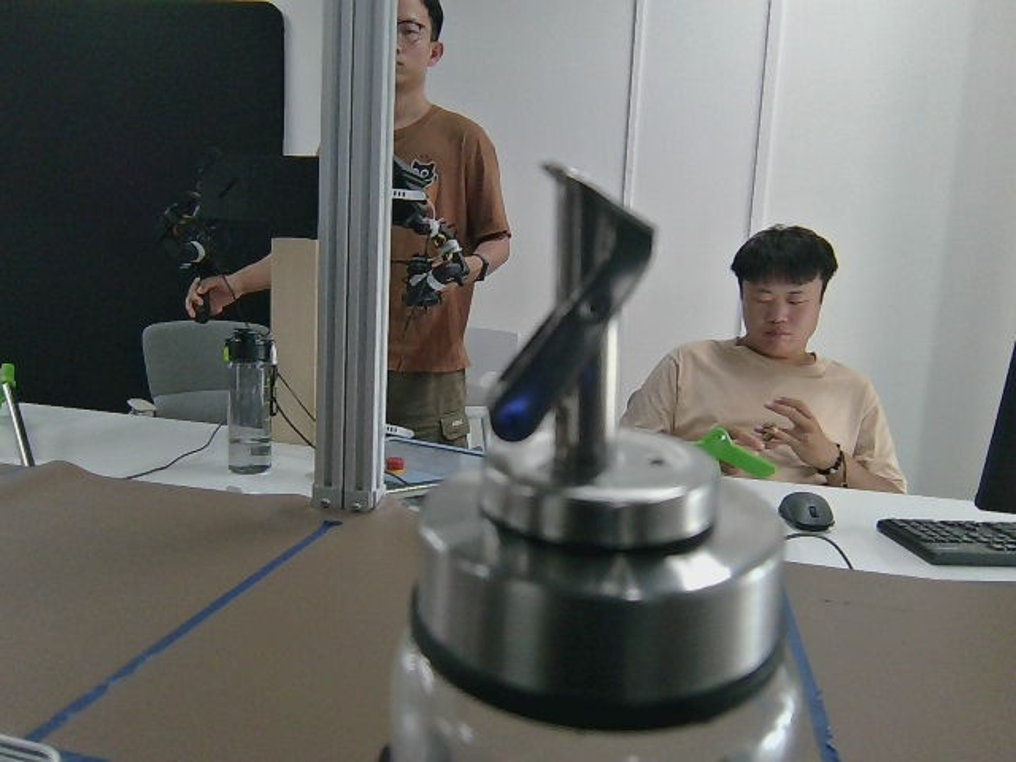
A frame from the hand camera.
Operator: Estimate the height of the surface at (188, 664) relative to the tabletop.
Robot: 0 millimetres.
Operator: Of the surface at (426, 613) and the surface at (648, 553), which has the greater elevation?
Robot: The surface at (648, 553).
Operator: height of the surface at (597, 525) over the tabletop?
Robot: 173 millimetres.
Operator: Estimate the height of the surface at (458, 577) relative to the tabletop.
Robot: 152 millimetres.
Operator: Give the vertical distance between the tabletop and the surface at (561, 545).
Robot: 165 millimetres.
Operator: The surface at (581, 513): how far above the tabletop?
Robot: 176 millimetres.
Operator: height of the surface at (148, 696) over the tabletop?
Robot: 0 millimetres.
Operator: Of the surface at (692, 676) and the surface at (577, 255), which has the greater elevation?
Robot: The surface at (577, 255).
